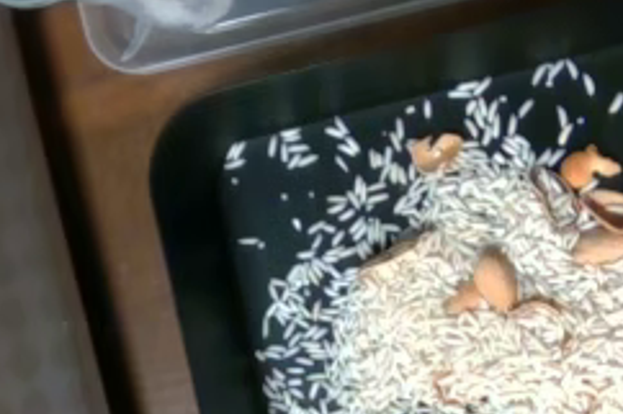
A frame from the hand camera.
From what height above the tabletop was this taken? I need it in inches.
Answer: 10.8 inches
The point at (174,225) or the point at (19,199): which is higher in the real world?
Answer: the point at (174,225)
